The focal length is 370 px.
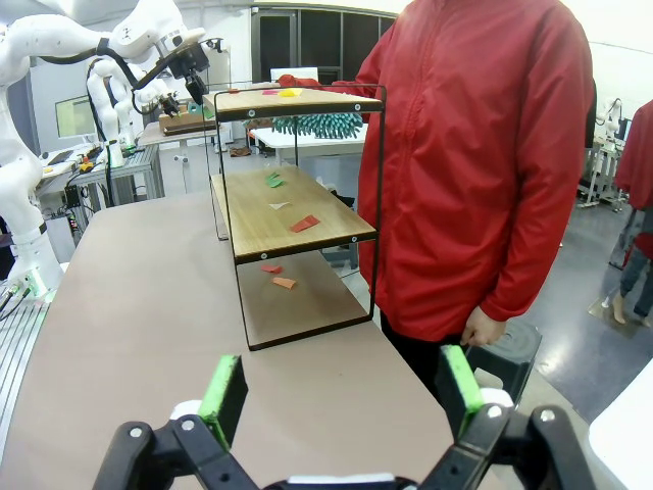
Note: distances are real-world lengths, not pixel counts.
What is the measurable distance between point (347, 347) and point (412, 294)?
16.2cm

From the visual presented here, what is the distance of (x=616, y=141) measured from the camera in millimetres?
3142

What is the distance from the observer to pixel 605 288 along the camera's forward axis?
1.885 meters

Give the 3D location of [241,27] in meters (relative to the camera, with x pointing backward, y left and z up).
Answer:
(-5.550, 1.519, 4.013)

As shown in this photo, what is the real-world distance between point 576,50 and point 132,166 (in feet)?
7.523

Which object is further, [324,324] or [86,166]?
[86,166]

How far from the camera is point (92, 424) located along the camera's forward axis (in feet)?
1.264

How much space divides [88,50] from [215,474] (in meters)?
0.924

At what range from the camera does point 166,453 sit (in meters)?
0.085

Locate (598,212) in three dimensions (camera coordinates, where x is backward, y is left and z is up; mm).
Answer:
(-3049, -2793, 419)

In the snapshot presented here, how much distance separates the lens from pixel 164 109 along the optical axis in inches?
88.49

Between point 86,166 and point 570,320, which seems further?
point 86,166

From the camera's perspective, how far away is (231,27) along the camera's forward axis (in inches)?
215.42

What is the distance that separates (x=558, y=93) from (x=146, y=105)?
2526 mm

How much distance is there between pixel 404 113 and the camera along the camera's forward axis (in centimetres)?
57.8

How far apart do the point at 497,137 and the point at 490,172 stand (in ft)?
0.175

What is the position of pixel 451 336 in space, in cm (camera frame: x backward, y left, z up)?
(-68.8, -24.6, -16.4)

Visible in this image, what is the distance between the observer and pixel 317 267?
29.42 inches

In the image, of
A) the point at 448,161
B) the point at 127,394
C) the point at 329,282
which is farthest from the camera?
the point at 329,282

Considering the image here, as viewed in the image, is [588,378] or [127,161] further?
[127,161]

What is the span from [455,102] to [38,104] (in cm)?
677.2

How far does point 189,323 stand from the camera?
1.921ft

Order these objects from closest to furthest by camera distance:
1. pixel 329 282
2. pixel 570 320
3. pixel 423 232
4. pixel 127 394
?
pixel 127 394 < pixel 423 232 < pixel 329 282 < pixel 570 320
